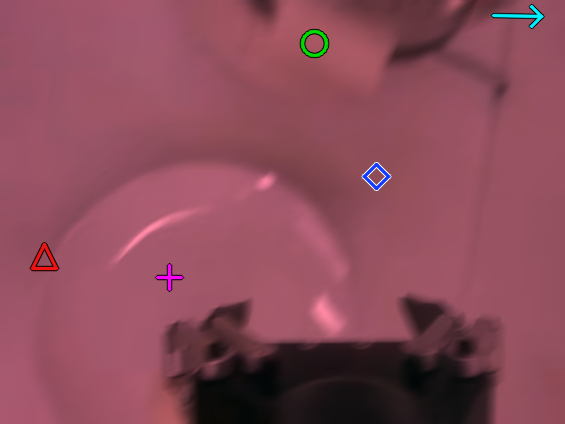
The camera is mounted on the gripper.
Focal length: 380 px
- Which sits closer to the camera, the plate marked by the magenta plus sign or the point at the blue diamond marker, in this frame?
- The plate marked by the magenta plus sign.
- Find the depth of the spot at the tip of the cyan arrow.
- 51.4 centimeters.
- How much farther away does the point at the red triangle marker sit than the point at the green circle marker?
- 13.1 centimeters.
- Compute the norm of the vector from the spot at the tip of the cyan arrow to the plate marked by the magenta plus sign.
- 60.4 centimeters.
